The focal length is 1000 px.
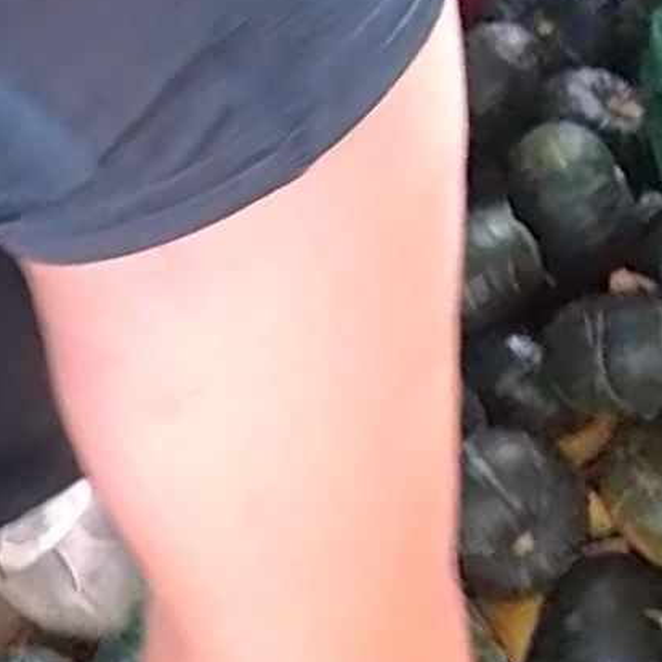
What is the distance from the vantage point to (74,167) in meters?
0.153

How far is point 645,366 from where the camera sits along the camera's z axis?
0.551 m

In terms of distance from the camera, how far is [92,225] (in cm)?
16.5

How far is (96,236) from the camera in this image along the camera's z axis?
0.168 meters

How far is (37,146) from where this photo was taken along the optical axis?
15.0cm

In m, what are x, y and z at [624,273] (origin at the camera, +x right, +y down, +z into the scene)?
(0.162, -0.032, 0.597)

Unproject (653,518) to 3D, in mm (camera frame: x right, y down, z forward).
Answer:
(165, 98, 548)

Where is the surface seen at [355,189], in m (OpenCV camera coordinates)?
(0.004, -0.028, 0.207)

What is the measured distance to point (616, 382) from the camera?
1.833 feet

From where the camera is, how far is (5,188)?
0.158 metres

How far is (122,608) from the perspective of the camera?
0.546 meters

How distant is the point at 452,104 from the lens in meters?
0.203
